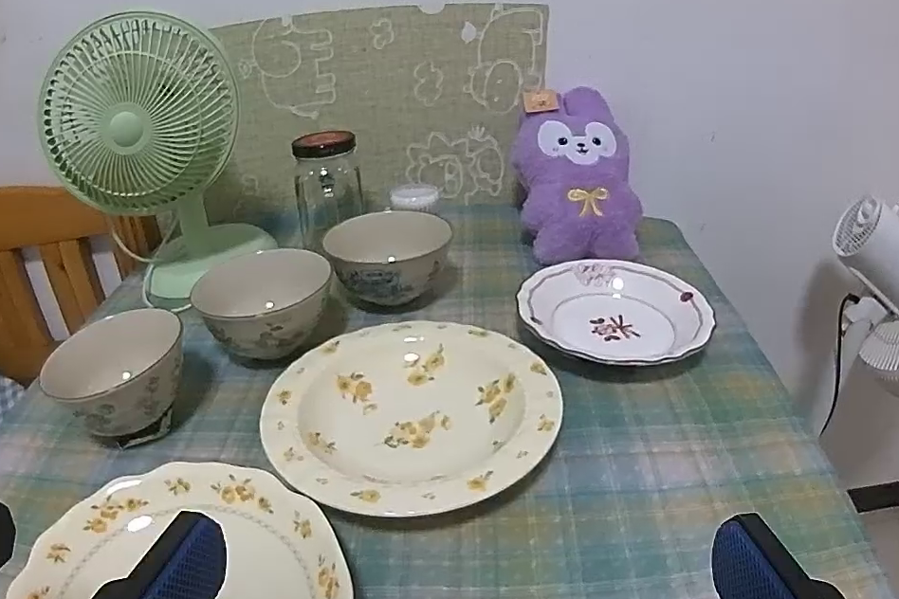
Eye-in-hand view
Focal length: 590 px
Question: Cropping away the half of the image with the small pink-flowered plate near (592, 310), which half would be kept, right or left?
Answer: left

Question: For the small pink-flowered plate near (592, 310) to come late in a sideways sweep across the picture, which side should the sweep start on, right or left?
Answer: left

